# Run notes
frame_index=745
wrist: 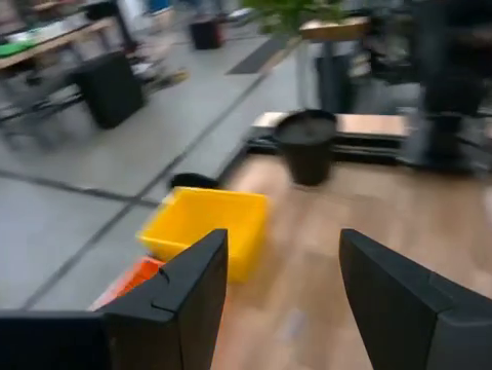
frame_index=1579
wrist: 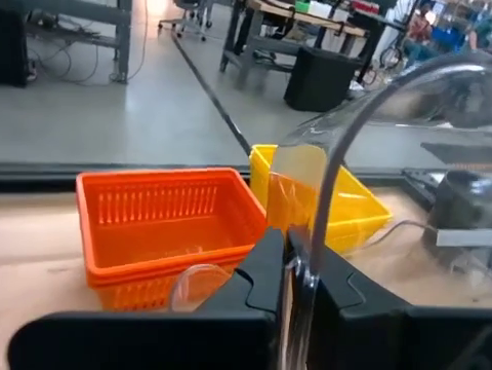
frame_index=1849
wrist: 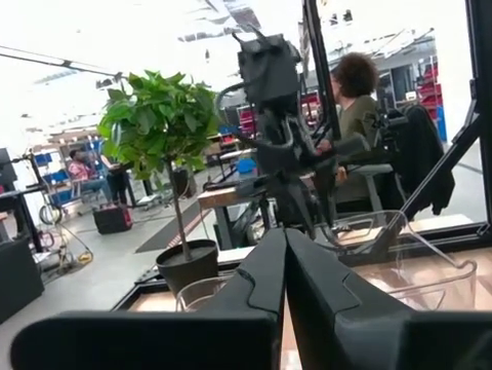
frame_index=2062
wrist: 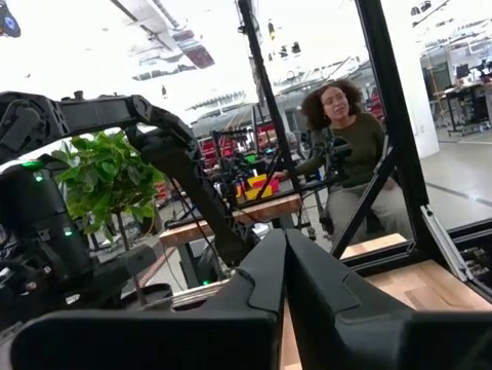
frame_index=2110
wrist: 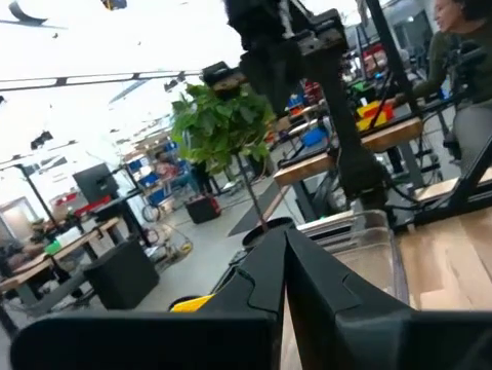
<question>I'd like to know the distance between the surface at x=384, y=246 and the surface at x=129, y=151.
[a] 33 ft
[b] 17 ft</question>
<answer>[b]</answer>
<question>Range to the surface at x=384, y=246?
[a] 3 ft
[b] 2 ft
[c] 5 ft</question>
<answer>[b]</answer>
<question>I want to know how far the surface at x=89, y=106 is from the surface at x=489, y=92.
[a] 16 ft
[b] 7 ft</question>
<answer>[a]</answer>
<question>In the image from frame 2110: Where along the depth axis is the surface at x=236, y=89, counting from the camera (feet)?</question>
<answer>2 ft</answer>
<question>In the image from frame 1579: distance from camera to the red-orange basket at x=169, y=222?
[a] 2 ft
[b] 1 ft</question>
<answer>[b]</answer>
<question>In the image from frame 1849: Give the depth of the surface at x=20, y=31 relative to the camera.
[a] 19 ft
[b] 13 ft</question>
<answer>[b]</answer>
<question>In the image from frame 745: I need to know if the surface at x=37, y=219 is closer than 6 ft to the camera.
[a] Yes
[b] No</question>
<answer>[b]</answer>
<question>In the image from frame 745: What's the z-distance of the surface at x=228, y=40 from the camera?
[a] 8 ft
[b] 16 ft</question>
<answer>[b]</answer>
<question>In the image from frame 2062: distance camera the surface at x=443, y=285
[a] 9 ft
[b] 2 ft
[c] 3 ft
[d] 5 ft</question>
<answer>[b]</answer>
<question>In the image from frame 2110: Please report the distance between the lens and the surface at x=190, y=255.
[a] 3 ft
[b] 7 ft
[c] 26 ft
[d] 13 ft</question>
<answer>[d]</answer>
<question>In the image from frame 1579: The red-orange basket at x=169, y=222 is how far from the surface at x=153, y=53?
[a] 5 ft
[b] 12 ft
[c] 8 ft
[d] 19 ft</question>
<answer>[b]</answer>
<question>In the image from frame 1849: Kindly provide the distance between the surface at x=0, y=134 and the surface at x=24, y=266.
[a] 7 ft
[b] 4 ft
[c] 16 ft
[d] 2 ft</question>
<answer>[a]</answer>
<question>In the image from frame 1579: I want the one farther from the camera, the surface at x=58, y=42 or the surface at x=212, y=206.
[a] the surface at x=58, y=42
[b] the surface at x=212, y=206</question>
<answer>[a]</answer>
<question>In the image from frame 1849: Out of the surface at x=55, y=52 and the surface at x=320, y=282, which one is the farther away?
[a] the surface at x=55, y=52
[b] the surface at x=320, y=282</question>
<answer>[a]</answer>
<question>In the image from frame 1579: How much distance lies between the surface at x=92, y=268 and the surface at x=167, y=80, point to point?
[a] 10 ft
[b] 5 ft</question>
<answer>[a]</answer>
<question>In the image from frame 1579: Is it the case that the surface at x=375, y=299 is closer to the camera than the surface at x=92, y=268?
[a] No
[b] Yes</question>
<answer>[b]</answer>
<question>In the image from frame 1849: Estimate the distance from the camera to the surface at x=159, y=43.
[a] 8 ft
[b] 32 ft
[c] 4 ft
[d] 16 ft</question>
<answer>[d]</answer>
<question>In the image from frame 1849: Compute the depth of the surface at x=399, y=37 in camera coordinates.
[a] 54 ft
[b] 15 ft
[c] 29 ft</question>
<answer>[b]</answer>
